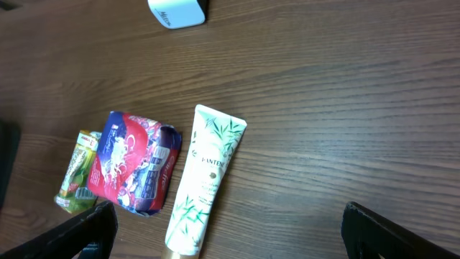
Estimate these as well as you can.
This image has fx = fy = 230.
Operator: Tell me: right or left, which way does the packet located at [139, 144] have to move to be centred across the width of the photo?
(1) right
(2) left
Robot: (1)
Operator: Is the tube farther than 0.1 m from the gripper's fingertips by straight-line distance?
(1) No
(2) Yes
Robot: (2)
